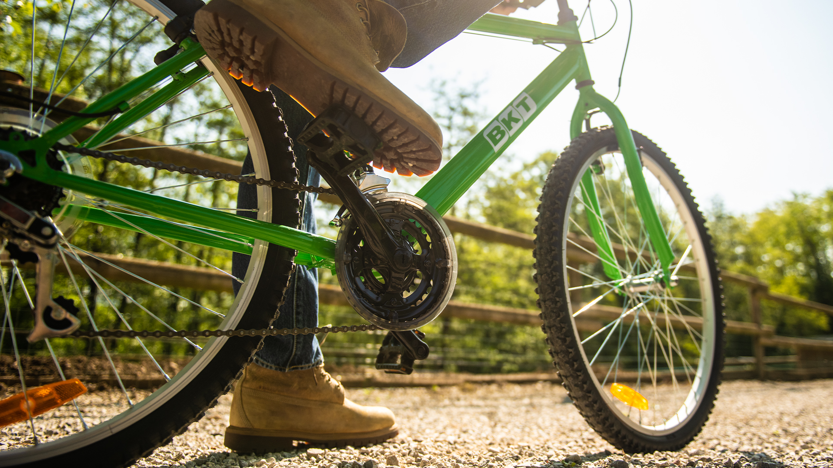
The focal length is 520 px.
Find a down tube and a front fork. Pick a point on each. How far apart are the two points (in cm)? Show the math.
Down tube: at (500, 133), depth: about 92.8 cm
Front fork: at (636, 185), depth: about 108.4 cm
Gap in the image plane: about 31.9 cm
Depth gap = 108.4 - 92.8 = 15.6 cm
Straight-line distance = sqrt(gap in the image plane^2 + depth gap^2) = sqrt(31.9^2 + 15.6^2) = 35.5 cm
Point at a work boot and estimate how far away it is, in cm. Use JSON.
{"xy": [300, 412], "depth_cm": 85.4}
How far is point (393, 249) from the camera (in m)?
0.73
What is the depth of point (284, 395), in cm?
84.7
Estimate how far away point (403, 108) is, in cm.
67.6
